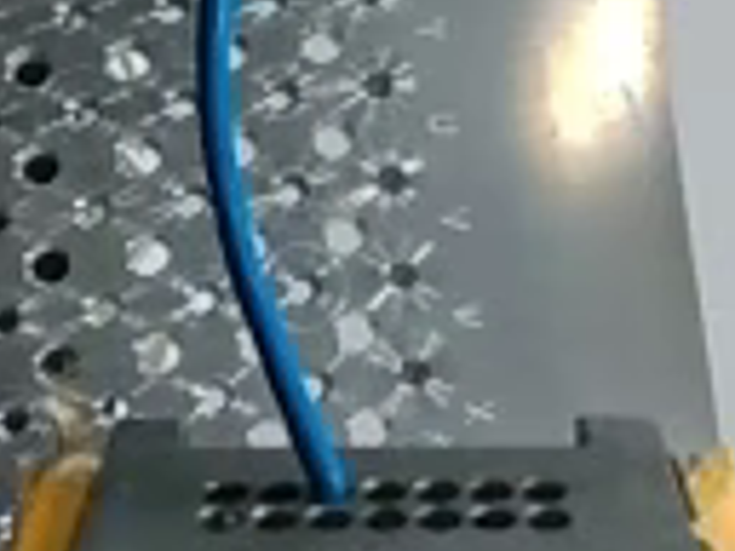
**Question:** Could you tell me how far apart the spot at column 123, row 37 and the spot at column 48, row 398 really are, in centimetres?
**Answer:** Approx. 7.4 cm

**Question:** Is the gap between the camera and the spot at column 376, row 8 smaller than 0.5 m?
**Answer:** Yes

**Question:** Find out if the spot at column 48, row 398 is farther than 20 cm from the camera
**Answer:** Yes

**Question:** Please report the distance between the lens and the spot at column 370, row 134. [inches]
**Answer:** Approx. 13.9 in

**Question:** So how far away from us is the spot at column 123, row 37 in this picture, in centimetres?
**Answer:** Approx. 34.8 cm

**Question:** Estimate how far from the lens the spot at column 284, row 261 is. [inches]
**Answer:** Approx. 13.6 in

